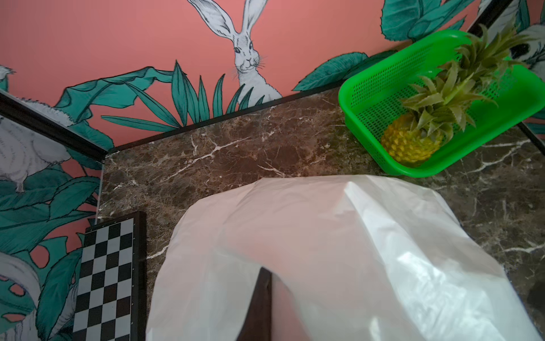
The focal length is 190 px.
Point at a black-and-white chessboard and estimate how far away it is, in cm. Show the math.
Location: (110, 302)
Opposite edges: (79, 276), (144, 276)
Size in pixels = 144 - 79 = 65 px
Physical size ≈ 14.8 cm
Distance from the camera = focal length · physical size / size in pixels = 190 · 14.8 / 65 = 43.3 cm
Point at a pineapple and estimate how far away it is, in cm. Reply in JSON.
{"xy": [421, 130], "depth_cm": 35.1}
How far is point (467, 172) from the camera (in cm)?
44.6
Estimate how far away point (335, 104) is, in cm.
56.3
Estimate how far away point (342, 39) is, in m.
0.507
